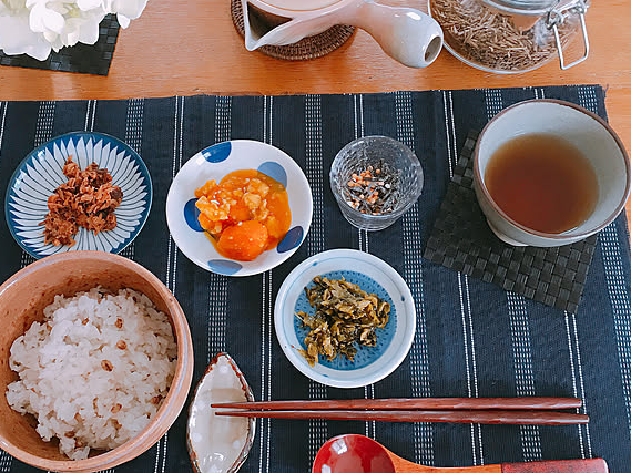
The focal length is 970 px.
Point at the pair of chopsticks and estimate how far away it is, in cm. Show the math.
Location: (415, 410)
Opposite edges: (212, 403), (588, 417)
Apparent size = √((588 - 212)² + (417 - 403)²) = 376 px
Physical size ≈ 22.8 cm
Depth = focal length × physical size / apparent size = 970 × 22.8 / 376 = 58.8 cm
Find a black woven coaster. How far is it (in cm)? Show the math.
Location: (501, 258)
Opposite edges: (441, 207), (579, 298)
Apparent size = √((579 - 441)² + (298 - 207)²) = 165 px
Physical size ≈ 10.7 cm
Depth = focal length × physical size / apparent size = 970 × 10.7 / 165 = 62.9 cm
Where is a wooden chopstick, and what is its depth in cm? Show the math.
Location: (423, 415)
Opposite edges: (216, 412), (586, 419)
Apparent size = √((586 - 216)² + (419 - 412)²) = 370 px
Physical size ≈ 22.3 cm
Depth = focal length × physical size / apparent size = 970 × 22.3 / 370 = 58.5 cm
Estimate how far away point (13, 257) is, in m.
0.645
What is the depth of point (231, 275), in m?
0.612
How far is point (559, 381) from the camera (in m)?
0.605
